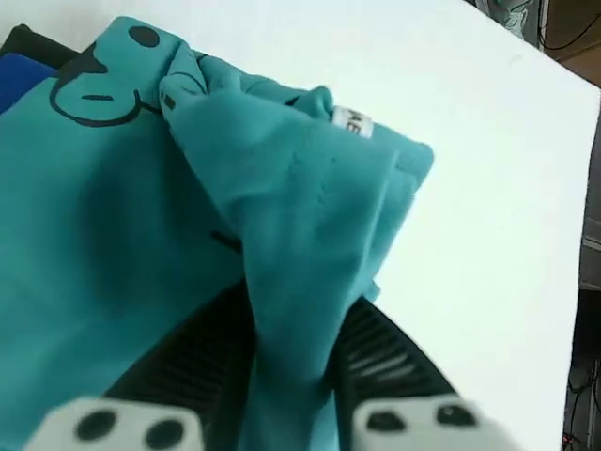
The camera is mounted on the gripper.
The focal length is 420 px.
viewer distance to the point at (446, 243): 0.289 m
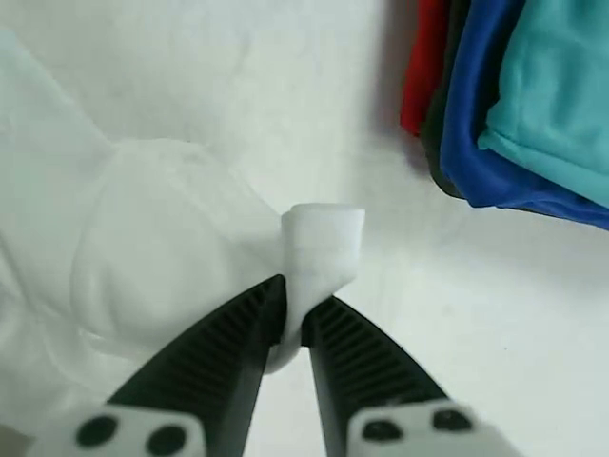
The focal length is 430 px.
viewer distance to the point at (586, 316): 0.230 m
